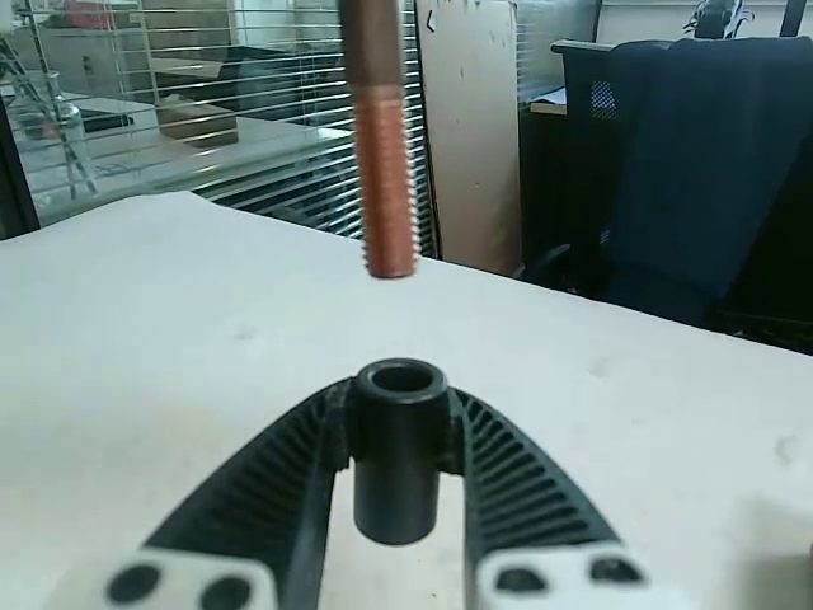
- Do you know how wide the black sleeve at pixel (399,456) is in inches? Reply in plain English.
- 0.8 inches or so.
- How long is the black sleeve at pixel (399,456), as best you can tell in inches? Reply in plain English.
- close to 1.7 inches
